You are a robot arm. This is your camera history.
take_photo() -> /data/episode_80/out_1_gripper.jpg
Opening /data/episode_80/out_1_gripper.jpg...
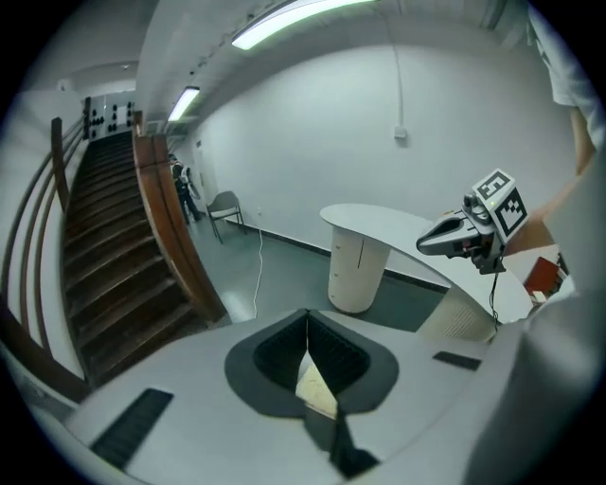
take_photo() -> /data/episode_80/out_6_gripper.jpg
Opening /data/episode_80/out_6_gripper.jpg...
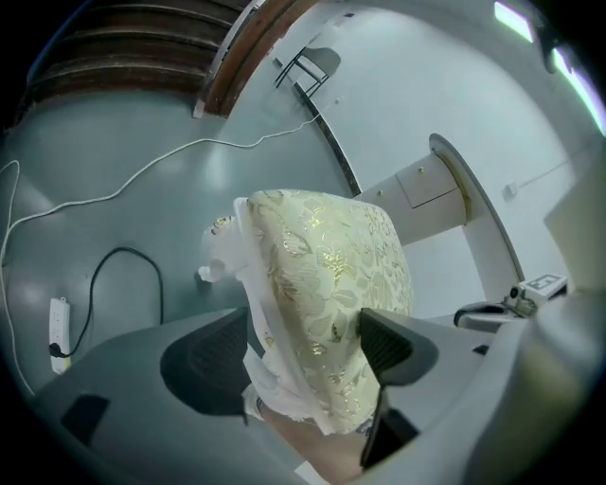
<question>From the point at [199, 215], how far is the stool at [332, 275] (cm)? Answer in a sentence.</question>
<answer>Taking depth into account, the point at [199, 215] and the stool at [332, 275] are 50 centimetres apart.</answer>
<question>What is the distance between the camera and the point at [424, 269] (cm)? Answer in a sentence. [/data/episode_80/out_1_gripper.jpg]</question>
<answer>Along the camera's viewing axis, the point at [424, 269] is 110 centimetres out.</answer>
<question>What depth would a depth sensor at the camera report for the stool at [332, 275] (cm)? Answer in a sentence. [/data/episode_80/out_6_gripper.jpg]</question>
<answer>The distance between the lens and the stool at [332, 275] is 9 centimetres.</answer>
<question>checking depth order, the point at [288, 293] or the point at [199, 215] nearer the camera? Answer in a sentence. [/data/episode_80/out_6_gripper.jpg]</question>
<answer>From the camera's viewpoint, the closer of the point at [288, 293] and the point at [199, 215] is the point at [288, 293].</answer>
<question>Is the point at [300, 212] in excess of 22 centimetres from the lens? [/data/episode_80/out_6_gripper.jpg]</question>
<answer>no</answer>
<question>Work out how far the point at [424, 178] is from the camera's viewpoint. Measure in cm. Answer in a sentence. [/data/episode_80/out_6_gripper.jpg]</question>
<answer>Measured from the camera, the point at [424, 178] is 48 centimetres away.</answer>
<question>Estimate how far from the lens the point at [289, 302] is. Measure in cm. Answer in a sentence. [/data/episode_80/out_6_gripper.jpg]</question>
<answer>The distance between the lens and the point at [289, 302] is 8 centimetres.</answer>
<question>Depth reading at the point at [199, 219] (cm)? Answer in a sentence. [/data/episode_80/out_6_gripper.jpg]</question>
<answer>Looking through the camera, the point at [199, 219] is about 41 centimetres away.</answer>
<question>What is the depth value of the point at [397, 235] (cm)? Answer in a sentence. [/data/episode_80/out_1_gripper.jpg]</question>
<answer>From the lens, the point at [397, 235] is about 55 centimetres away.</answer>
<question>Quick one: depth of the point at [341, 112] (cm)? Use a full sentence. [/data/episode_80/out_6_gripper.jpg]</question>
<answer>The distance between the camera and the point at [341, 112] comes out to 126 centimetres.</answer>
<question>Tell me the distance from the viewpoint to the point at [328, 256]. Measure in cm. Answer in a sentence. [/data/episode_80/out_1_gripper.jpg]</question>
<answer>The distance between the lens and the point at [328, 256] is 165 centimetres.</answer>
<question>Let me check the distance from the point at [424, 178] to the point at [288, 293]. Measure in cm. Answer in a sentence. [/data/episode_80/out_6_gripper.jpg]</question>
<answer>The distance from the point at [424, 178] to the point at [288, 293] is 72 centimetres.</answer>
